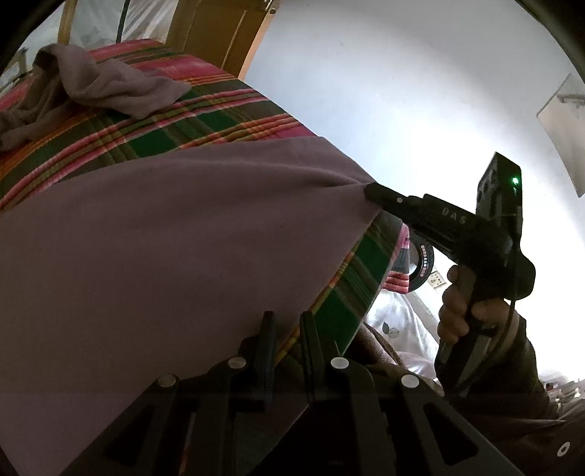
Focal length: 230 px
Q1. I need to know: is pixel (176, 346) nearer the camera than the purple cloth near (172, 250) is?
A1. yes

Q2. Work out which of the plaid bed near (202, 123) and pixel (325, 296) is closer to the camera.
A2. pixel (325, 296)

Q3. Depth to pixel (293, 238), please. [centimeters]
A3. about 16.2 cm

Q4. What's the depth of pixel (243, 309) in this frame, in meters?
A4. about 0.120 m

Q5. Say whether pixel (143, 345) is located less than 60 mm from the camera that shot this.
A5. no

